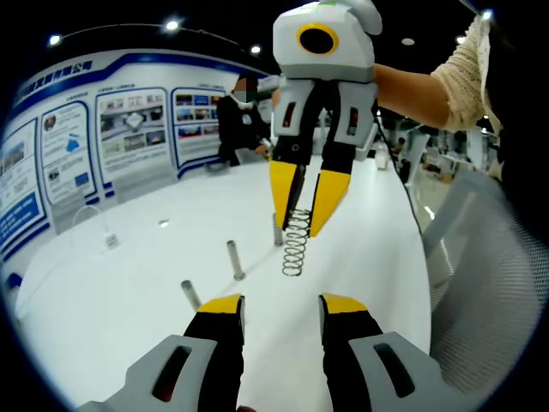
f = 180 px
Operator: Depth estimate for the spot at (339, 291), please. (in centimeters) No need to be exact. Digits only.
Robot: 20
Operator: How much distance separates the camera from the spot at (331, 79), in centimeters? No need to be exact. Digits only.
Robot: 11
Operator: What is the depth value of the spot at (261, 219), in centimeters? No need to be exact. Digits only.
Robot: 42
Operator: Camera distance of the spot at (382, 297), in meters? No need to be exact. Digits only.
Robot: 0.18
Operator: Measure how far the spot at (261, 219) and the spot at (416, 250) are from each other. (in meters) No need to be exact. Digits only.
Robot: 0.33
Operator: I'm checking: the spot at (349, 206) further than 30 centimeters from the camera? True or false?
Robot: True
